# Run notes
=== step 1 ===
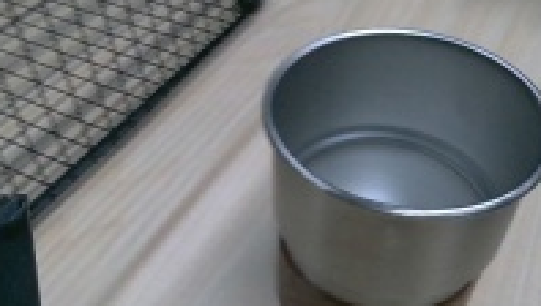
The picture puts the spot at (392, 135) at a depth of 211 millimetres.
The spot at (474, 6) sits 365 millimetres from the camera.
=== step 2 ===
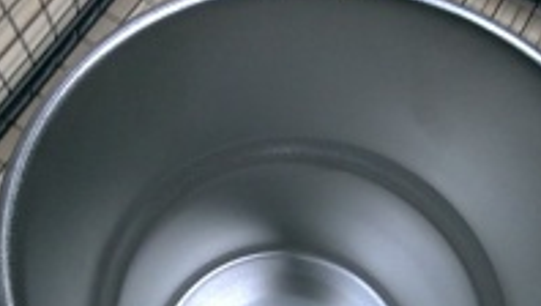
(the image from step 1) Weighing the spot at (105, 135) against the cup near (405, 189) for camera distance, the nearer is the cup near (405, 189).
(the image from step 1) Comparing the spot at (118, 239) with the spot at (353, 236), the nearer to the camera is the spot at (353, 236).
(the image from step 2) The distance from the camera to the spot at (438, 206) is 97 millimetres.
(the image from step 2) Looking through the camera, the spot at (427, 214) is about 100 millimetres away.
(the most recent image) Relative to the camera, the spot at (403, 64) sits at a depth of 85 millimetres.
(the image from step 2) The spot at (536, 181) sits 79 millimetres from the camera.
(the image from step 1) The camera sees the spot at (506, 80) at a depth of 181 millimetres.
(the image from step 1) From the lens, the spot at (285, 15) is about 361 millimetres away.
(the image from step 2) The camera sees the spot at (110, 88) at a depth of 73 millimetres.
